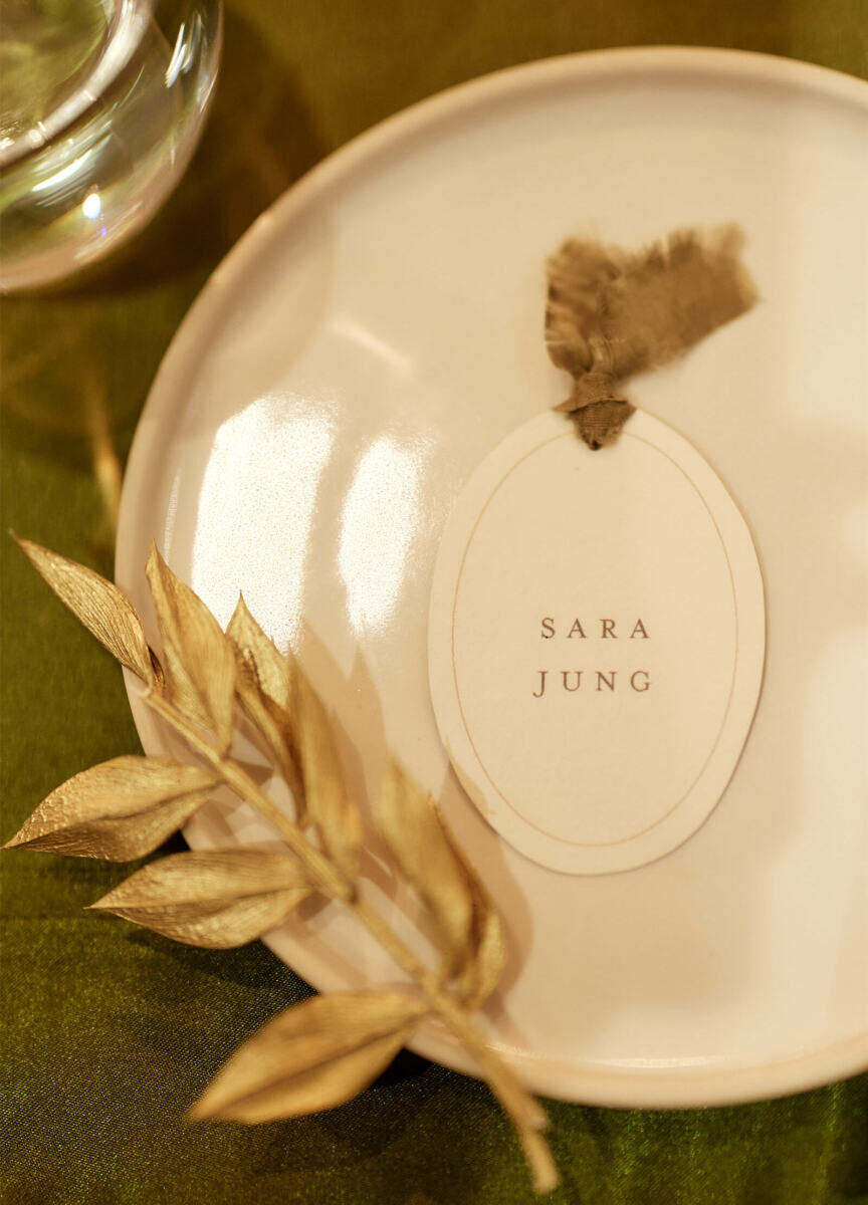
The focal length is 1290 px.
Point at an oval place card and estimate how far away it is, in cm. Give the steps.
Position in the image: (596, 643)
Endpoints: (571, 422), (596, 870)
Size in the image = √((596 − 571)² + (870 − 422)²) = 449 px
Real size ≈ 9.5 cm
Distance from the camera = focal length × real size ÷ size in the image = 1290 × 9.5 ÷ 449 = 27.3 cm
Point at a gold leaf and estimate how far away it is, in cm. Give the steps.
Position in the image: (311, 1056)
Endpoints: (191, 1115), (422, 1001)
Size in the image = √((422 − 191)² + (1115 − 1001)²) = 258 px
Real size ≈ 4.7 cm
Distance from the camera = focal length × real size ÷ size in the image = 1290 × 4.7 ÷ 258 = 23.5 cm
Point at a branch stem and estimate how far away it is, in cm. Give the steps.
Position in the image: (390, 944)
Endpoints: (158, 694), (556, 1182)
Size in the image = √((556 − 158)² + (1182 − 694)²) = 630 px
Real size ≈ 12.2 cm
Distance from the camera = focal length × real size ÷ size in the image = 1290 × 12.2 ÷ 630 = 25.0 cm
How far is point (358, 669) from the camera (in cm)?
27.7
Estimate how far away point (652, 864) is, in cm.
26.5
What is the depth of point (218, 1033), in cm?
29.3
